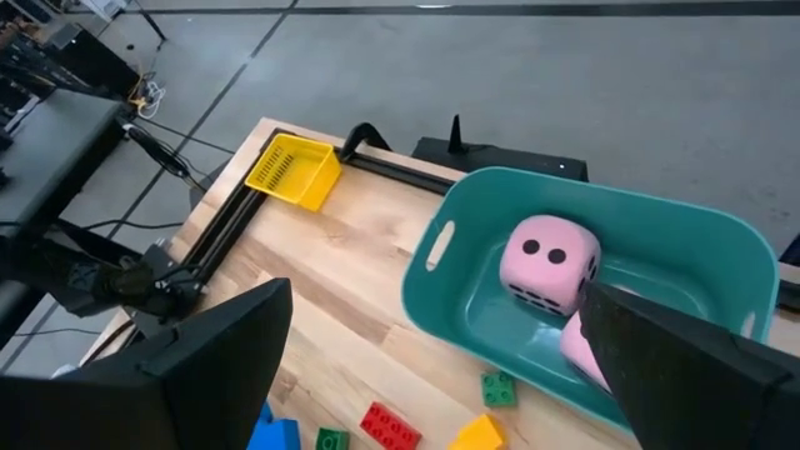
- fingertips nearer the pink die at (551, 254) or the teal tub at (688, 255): the pink die
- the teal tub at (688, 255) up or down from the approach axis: down
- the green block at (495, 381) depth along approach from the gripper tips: 9.9 inches
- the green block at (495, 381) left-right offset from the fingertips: right 3.6 inches
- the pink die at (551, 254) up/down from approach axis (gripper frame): down 4.3 inches
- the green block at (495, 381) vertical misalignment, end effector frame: down 9.9 inches
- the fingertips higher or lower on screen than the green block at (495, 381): higher
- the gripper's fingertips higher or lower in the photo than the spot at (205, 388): higher
